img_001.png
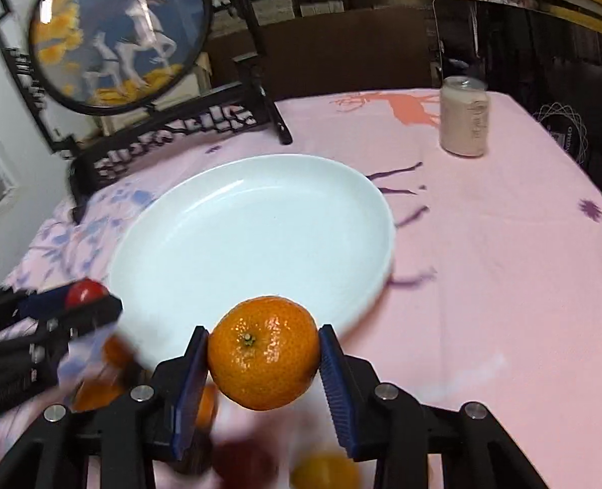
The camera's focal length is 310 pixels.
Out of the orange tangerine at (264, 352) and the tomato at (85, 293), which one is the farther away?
The tomato.

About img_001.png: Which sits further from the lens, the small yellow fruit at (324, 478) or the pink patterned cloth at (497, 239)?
The pink patterned cloth.

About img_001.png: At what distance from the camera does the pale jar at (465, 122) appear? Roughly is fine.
0.30 m.

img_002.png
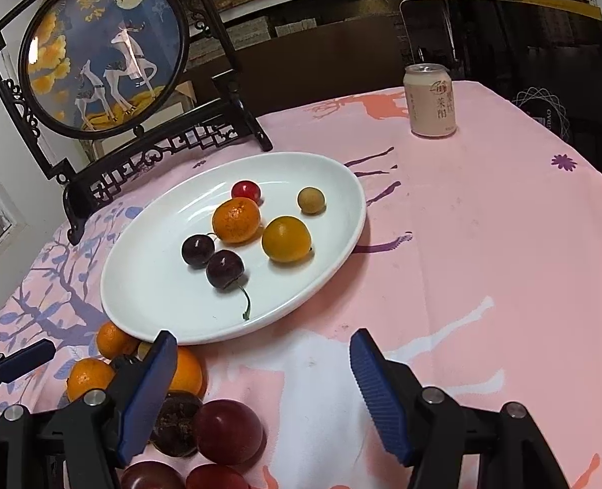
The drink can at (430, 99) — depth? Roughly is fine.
0.32 m.

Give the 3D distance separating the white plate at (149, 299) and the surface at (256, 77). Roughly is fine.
1.05 m.

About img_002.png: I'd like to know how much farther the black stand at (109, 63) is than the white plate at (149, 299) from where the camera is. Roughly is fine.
0.12 m.

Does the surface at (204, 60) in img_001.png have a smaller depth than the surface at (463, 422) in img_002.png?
No.

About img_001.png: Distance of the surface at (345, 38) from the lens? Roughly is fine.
0.89 m.

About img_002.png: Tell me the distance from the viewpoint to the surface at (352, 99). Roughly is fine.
0.54 m.

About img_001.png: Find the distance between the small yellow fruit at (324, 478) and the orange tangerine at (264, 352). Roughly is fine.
0.08 m.

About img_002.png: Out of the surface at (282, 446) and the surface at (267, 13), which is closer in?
The surface at (282, 446).

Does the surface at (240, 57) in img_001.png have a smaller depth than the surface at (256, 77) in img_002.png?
Yes.

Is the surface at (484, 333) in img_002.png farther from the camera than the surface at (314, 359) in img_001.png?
Yes.

